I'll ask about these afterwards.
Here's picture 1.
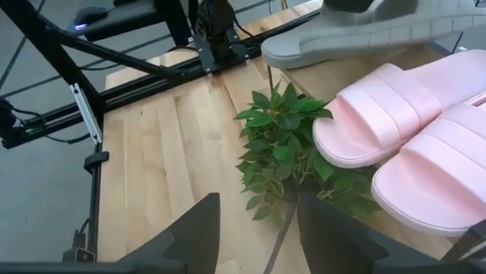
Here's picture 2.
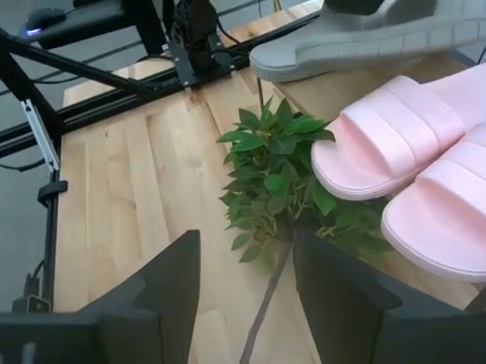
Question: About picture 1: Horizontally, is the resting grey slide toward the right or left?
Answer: right

